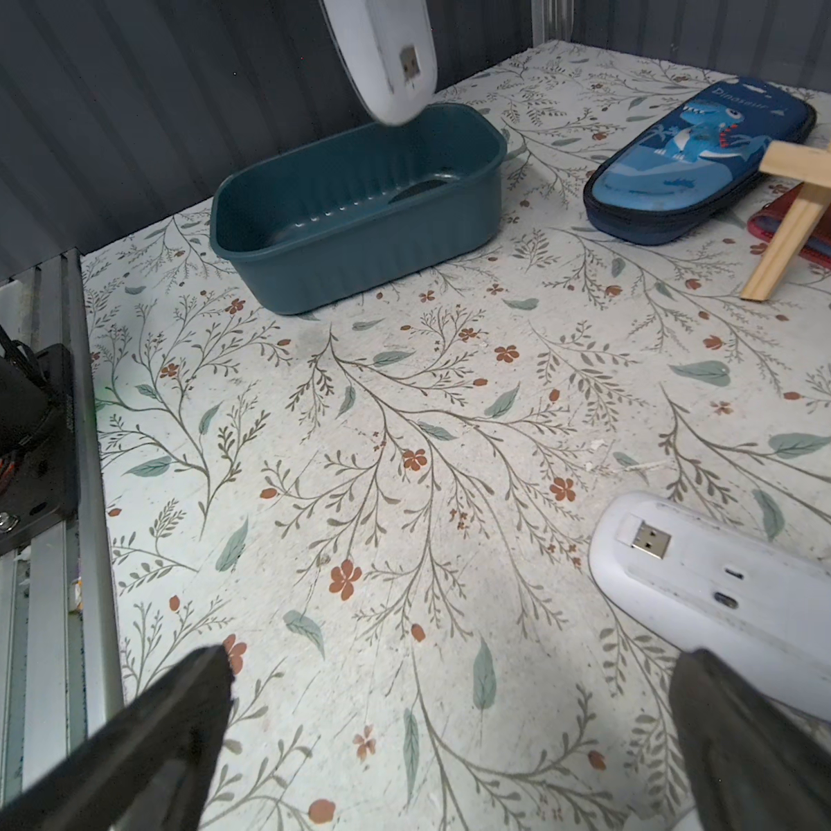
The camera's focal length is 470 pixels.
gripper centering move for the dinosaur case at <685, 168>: right 6.8 in / up 3.2 in
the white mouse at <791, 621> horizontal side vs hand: right
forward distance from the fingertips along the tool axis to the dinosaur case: 13.0 in
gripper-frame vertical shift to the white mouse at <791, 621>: down 2.1 in
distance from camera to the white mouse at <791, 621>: 6.7 in
